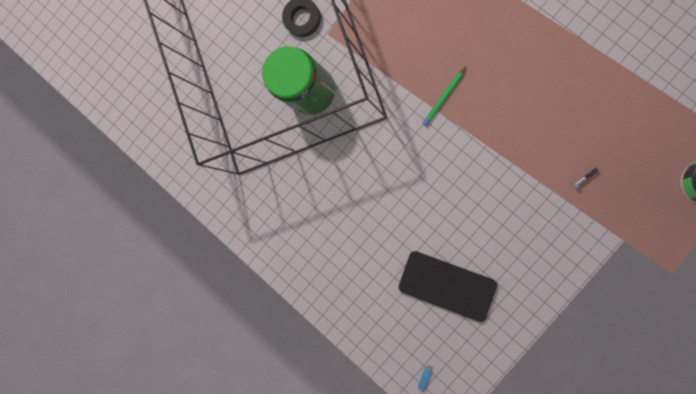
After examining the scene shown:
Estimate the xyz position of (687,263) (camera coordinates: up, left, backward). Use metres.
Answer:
(-0.151, -0.774, -1.711)

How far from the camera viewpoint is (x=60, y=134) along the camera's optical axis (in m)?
2.054

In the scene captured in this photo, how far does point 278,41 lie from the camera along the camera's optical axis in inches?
48.43

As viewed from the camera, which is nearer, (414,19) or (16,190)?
(414,19)

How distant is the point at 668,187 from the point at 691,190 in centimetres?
5.5

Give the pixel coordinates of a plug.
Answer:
(425, 377)

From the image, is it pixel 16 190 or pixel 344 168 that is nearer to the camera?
pixel 344 168

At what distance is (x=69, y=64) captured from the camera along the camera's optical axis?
1.306 meters

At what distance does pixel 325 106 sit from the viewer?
1.186m

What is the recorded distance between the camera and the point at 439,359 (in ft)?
3.773

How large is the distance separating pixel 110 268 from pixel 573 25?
1380 millimetres

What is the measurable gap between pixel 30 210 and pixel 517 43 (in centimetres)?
147.7

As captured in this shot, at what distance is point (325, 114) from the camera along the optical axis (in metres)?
1.029

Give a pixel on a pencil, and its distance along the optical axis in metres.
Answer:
(443, 97), 1.161 metres

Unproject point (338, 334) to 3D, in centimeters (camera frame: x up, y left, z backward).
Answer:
(-21.7, 1.5, -118.4)

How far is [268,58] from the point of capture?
42.38 inches

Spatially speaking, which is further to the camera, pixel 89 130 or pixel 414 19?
pixel 89 130

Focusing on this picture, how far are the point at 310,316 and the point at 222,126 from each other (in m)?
0.341

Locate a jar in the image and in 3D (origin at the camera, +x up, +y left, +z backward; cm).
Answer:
[298,80], at (16.5, 7.0, -106.6)

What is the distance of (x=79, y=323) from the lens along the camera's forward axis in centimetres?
201.3
